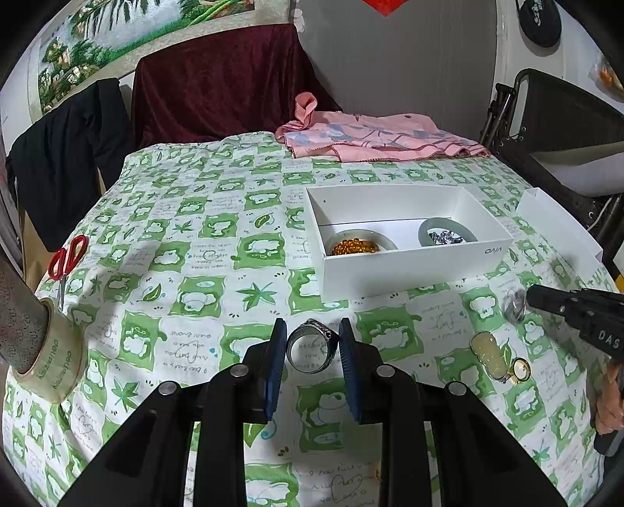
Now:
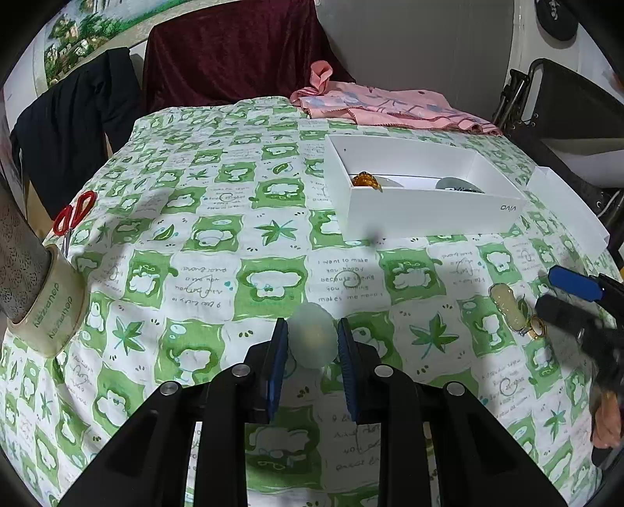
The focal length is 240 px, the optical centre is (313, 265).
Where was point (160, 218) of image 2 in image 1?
[147, 275]
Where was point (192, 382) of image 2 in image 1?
hidden
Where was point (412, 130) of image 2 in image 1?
[397, 163]
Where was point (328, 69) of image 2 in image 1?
[313, 100]
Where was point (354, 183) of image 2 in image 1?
[327, 253]
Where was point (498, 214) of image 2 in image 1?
[482, 258]
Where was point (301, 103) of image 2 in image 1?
[285, 140]
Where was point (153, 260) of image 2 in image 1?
[143, 323]
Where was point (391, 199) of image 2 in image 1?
[366, 264]
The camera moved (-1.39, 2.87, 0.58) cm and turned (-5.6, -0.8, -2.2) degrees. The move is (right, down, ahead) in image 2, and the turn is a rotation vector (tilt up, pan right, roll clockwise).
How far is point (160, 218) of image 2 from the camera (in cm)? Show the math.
In image 1: (147, 275)
Lens distortion: too large to triangulate
Depth by eye ≈ 18.7 cm
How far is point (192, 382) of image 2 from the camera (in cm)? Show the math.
In image 1: hidden, so can't triangulate
Depth by eye ≈ 10.4 cm
